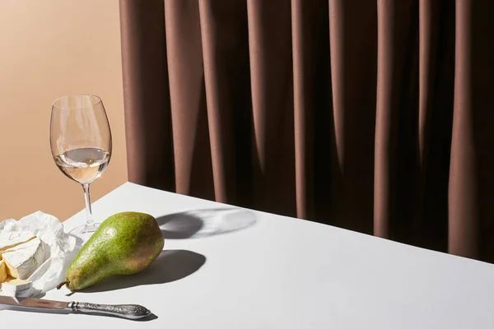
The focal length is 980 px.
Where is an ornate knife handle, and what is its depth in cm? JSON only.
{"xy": [110, 309], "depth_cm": 109.2}
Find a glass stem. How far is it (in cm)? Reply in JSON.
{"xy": [87, 206], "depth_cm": 127.0}
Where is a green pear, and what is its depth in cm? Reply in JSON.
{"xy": [115, 250], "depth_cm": 114.9}
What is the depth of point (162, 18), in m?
1.600
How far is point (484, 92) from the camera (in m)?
1.382
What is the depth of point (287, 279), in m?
1.148
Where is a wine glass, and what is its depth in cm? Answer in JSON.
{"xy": [81, 145], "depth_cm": 124.0}
